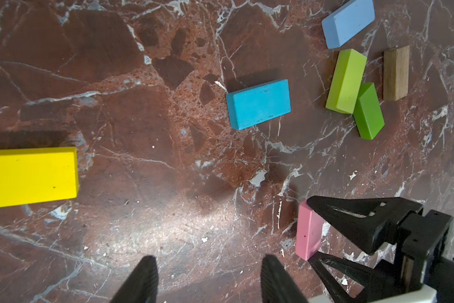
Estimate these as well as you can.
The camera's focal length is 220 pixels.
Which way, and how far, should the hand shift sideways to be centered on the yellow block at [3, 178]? left 12.1 centimetres
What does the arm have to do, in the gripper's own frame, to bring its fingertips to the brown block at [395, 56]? right 22.8 centimetres; up 5.1 centimetres; forward 22.5 centimetres
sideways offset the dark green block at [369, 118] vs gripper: right 19.3 centimetres
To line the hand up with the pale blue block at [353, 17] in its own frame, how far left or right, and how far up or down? right 14.8 centimetres; up 9.0 centimetres
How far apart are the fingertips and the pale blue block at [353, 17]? 26.1 centimetres
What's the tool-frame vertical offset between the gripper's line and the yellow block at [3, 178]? up 1.1 centimetres
